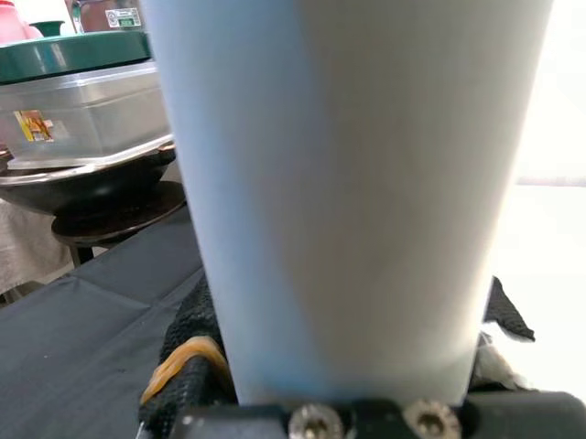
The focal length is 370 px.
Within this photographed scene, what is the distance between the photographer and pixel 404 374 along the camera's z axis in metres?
0.067

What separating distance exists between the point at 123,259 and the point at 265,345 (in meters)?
0.508

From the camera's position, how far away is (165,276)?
46.5cm

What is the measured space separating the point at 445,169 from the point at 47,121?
0.694m

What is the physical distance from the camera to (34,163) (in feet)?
2.033

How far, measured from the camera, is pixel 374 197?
5.2 centimetres

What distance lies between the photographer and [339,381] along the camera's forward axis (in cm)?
6.9

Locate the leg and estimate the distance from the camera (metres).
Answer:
[348, 184], 0.052 metres

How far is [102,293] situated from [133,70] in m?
0.391

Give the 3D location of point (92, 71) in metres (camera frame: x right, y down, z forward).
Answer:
(-0.313, -0.228, 0.572)

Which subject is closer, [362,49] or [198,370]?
[362,49]

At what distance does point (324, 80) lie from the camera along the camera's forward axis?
0.046 metres

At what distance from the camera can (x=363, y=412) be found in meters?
0.060

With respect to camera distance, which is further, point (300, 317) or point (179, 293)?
point (179, 293)

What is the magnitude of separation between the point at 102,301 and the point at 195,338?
1.397 ft

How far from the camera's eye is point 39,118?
587 millimetres

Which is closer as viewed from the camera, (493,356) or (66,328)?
(493,356)

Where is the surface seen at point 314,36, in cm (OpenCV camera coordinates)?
(0.3, -2.2, 4.4)
